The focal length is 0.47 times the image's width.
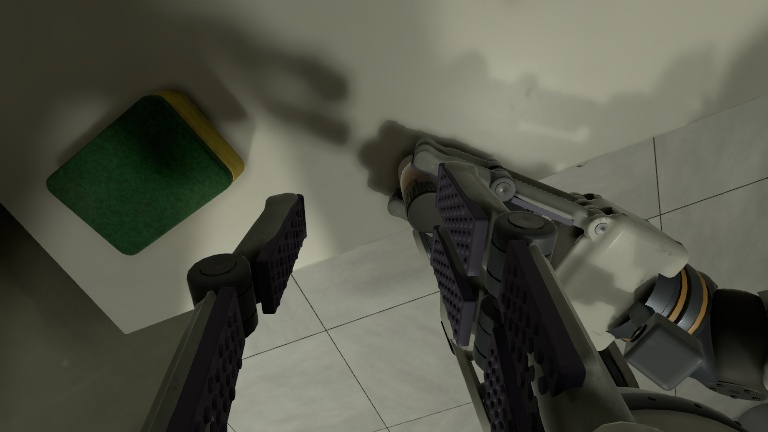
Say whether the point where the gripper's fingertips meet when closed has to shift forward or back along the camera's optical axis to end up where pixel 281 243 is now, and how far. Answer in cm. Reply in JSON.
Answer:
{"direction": "back", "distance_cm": 1.9}

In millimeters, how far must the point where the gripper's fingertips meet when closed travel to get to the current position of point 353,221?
143

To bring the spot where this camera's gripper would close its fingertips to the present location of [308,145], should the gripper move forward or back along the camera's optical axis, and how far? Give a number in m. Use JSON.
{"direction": "forward", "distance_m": 0.117}

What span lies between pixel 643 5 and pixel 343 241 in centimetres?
24.0

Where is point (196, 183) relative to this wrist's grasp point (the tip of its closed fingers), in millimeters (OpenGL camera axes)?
(-107, 27, -92)

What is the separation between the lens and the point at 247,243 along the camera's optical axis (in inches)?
4.19

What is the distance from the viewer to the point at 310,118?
9.43 inches

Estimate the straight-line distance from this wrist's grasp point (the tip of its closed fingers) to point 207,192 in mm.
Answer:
141

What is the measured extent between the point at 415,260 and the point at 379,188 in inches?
40.85

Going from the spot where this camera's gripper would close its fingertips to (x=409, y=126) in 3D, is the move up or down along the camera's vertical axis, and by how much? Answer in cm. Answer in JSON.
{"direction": "up", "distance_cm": 6.6}

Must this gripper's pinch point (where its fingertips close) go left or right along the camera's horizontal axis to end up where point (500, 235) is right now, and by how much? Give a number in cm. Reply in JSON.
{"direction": "right", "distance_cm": 3.3}

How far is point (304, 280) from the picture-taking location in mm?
1299

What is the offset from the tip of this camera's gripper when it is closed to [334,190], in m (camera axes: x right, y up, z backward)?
(-0.030, 0.025, -0.131)

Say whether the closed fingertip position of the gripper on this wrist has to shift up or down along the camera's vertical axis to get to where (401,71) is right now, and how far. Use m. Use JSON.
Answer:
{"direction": "up", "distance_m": 0.097}

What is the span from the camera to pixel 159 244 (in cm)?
27.5

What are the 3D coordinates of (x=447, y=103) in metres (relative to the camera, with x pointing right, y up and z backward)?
(0.041, 0.072, -0.238)

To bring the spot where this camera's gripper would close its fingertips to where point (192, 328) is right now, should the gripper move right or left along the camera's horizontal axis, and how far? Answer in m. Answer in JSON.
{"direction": "left", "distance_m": 0.034}

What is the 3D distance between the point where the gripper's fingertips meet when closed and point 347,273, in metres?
1.18

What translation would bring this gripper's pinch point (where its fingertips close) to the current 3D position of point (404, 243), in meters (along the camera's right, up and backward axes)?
(0.074, -0.085, -1.118)

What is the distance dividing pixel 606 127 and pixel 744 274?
162.9cm
